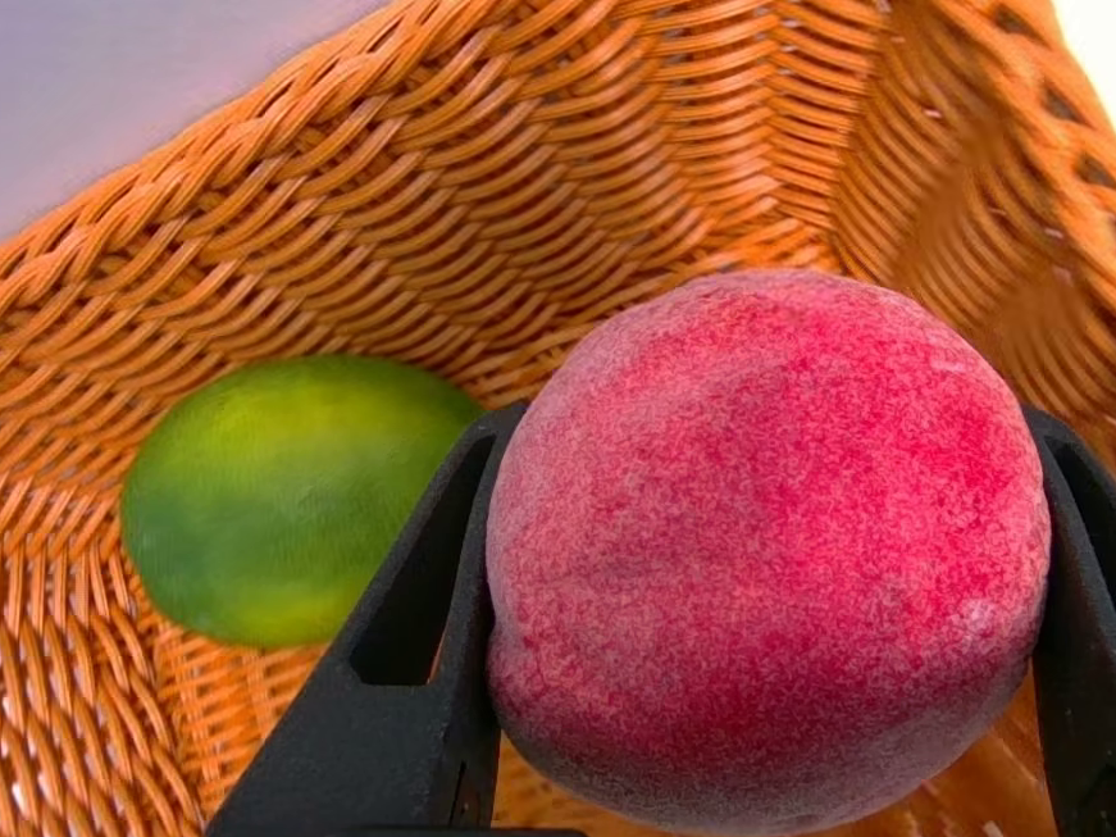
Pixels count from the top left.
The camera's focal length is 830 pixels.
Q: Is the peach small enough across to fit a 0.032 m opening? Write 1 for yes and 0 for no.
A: 0
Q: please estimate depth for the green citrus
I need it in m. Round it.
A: approx. 0.17 m
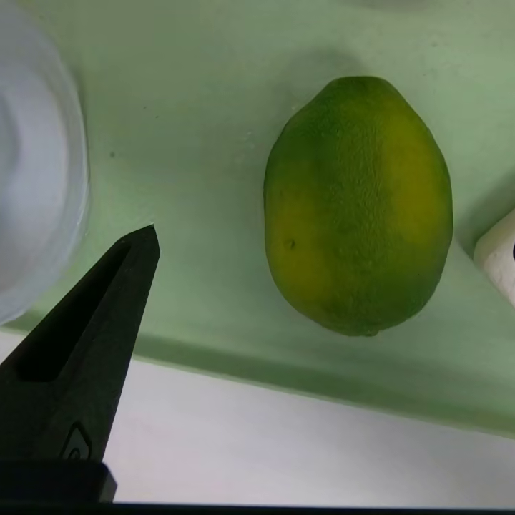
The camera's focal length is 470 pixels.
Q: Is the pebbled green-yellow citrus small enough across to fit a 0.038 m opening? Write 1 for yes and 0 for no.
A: 0
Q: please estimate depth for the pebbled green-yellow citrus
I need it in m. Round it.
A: approx. 0.13 m
